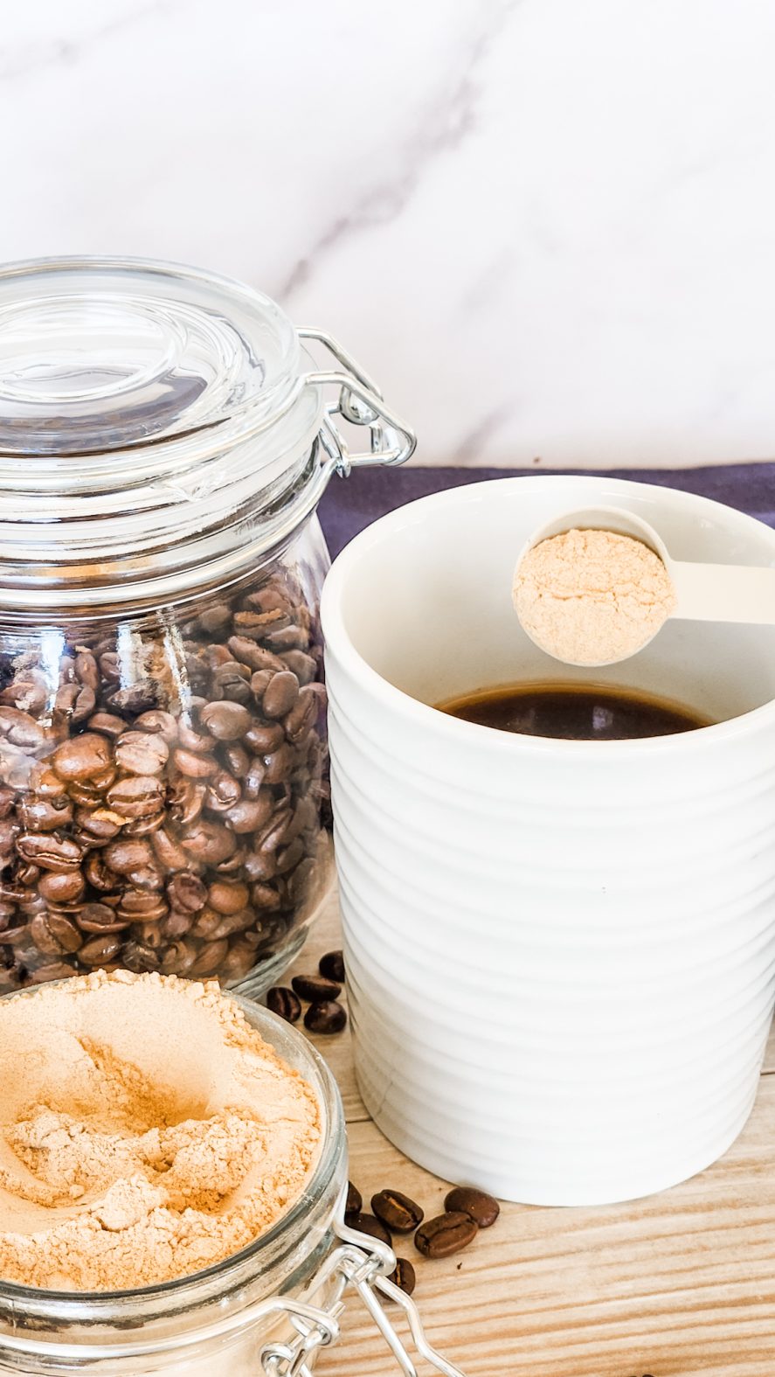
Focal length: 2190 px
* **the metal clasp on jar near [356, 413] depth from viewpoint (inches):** 17.9
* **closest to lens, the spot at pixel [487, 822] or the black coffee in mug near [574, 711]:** spot at pixel [487, 822]
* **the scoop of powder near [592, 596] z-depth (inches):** 16.0
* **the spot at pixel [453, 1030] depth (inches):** 15.8
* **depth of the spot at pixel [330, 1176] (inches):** 14.8
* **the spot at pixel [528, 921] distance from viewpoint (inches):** 15.0
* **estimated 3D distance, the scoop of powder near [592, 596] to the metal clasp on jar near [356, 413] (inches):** 3.0
